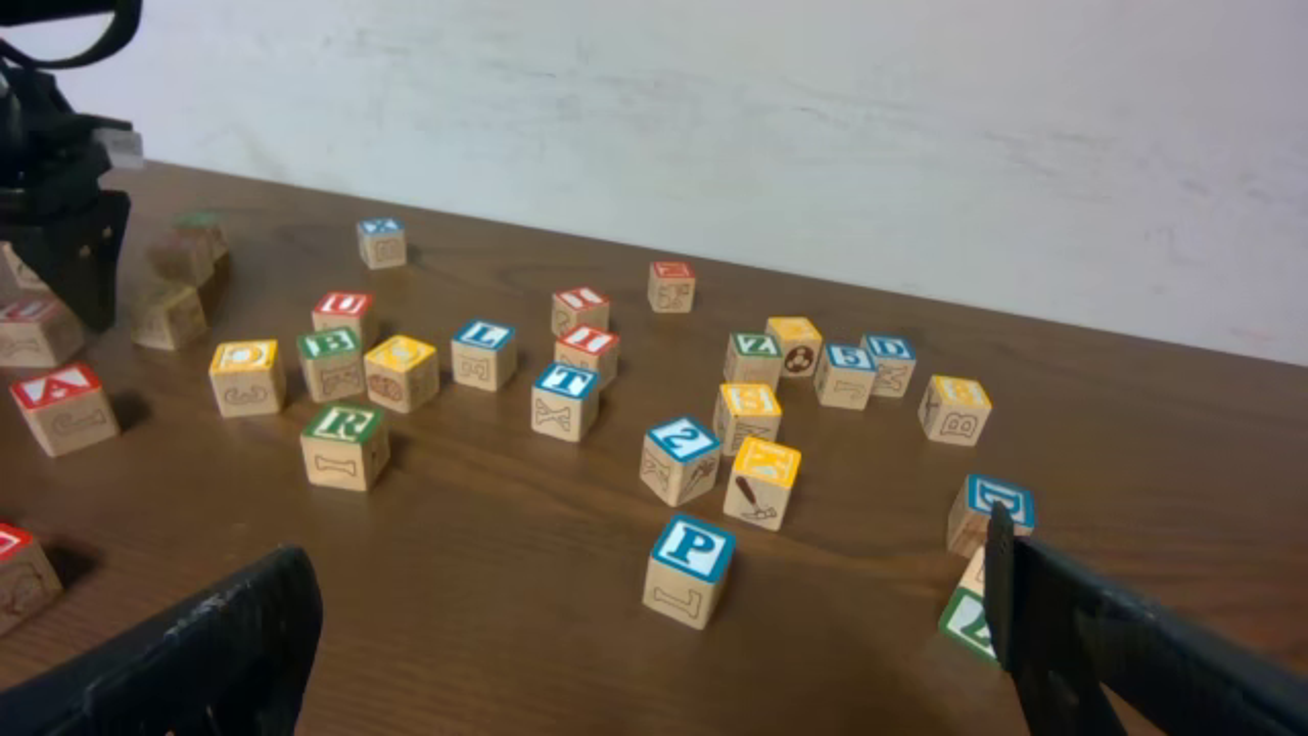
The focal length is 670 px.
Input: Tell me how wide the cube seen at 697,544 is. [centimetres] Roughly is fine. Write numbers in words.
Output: Three centimetres
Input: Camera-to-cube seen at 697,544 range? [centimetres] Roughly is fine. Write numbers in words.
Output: Twenty-eight centimetres
